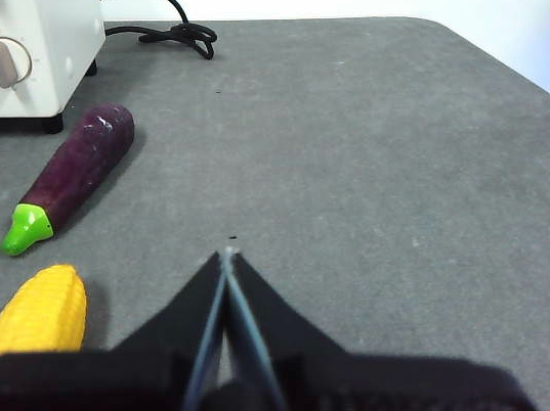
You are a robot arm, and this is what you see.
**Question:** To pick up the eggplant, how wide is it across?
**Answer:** In reality, the eggplant is 3.6 cm wide.

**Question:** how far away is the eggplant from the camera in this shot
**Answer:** The eggplant sits 35.6 cm from the camera.

